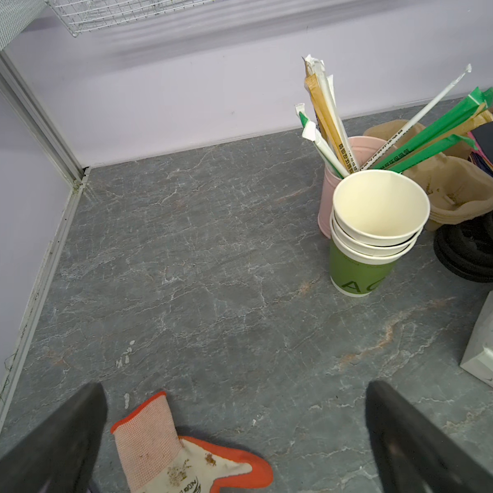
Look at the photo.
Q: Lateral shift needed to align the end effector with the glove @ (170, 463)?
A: Left 59 millimetres.
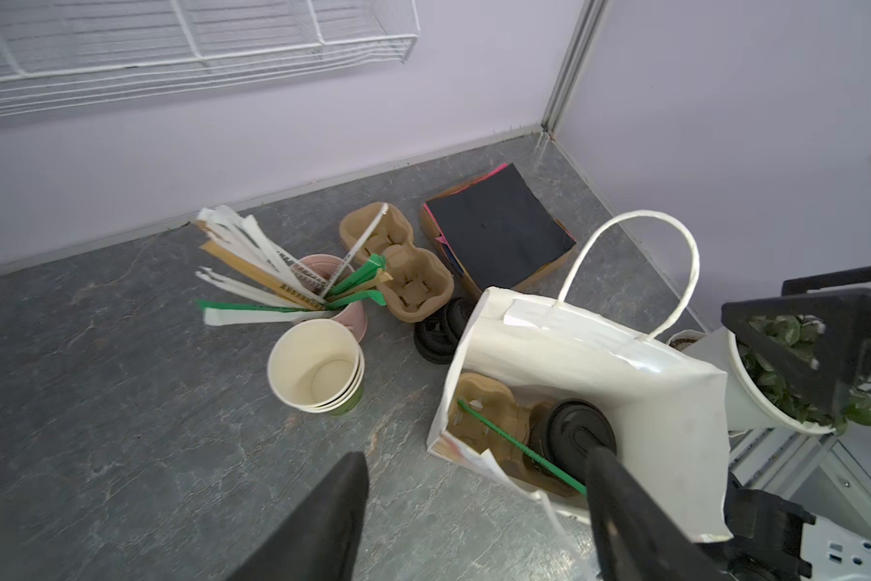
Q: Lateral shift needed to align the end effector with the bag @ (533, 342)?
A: Right 65 millimetres.
